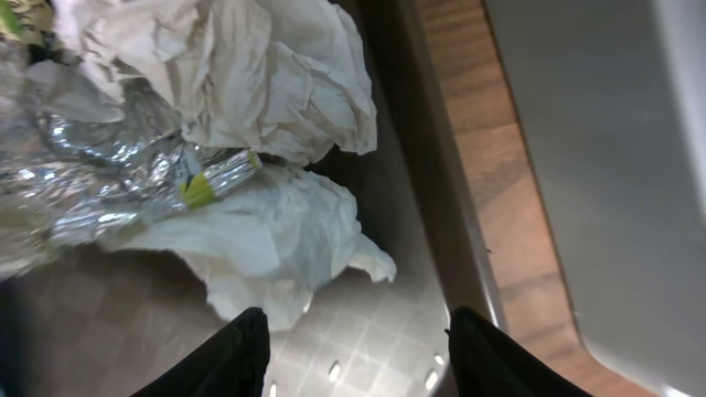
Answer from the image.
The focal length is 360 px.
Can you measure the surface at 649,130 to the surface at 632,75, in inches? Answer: About 0.6 in
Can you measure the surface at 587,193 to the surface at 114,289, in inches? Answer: About 6.3 in
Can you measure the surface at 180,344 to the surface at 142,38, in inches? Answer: About 3.9 in
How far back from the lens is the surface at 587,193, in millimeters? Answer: About 114 mm
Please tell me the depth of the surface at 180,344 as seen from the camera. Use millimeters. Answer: About 123 mm
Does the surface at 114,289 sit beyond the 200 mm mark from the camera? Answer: No
